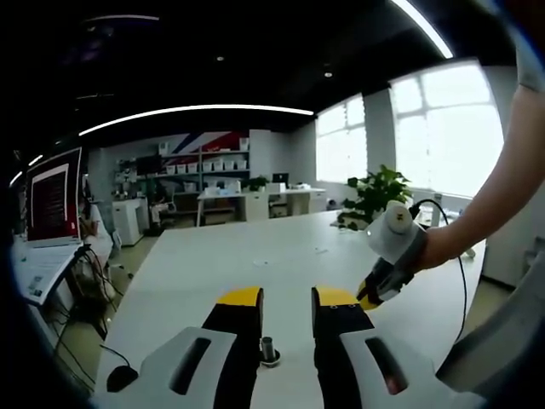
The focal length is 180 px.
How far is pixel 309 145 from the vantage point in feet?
16.490

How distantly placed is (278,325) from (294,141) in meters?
6.130

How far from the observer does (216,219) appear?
4259 mm

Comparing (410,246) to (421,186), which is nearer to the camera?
(410,246)

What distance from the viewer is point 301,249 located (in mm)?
727

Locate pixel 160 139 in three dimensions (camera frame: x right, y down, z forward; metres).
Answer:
(-4.222, -2.346, 4.755)

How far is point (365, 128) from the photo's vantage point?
2.962m

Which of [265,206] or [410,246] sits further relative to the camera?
[265,206]

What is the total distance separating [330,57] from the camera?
2135mm

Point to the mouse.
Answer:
(121, 377)

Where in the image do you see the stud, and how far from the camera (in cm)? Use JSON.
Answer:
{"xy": [269, 348], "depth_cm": 21.1}

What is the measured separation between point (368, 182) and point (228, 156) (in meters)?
5.291

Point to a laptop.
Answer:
(51, 204)

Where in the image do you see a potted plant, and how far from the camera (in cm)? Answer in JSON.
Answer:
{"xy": [375, 196], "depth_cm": 89.8}

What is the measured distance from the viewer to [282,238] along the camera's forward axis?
867mm

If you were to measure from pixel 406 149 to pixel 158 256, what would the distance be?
10.322 ft

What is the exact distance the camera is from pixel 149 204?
10.789 ft

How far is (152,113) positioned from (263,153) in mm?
3770

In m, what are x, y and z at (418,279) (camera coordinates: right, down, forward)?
(0.416, 0.220, 0.414)

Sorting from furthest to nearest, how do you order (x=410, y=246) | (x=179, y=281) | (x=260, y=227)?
(x=260, y=227), (x=179, y=281), (x=410, y=246)

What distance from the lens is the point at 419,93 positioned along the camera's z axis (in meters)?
1.736
